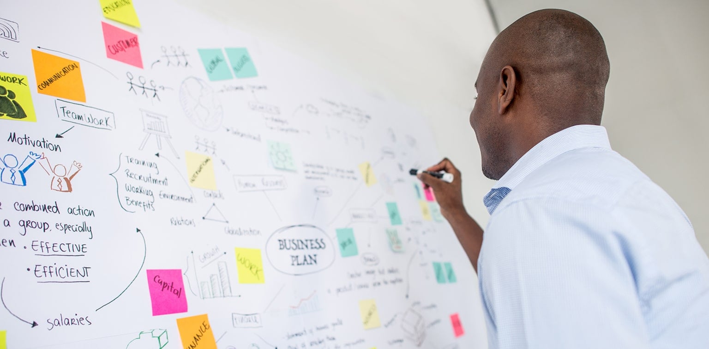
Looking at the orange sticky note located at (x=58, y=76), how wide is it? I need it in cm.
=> The orange sticky note located at (x=58, y=76) is roughly 6.5 centimeters across.
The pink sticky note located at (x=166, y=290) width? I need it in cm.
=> To grasp the pink sticky note located at (x=166, y=290), the gripper must open about 7.1 centimeters.
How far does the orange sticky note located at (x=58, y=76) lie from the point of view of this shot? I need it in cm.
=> The distance from the camera to the orange sticky note located at (x=58, y=76) comes out to 93.7 centimeters.
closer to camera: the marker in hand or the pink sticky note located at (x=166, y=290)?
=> In the comparison between the marker in hand and the pink sticky note located at (x=166, y=290), the closer to the camera is the pink sticky note.
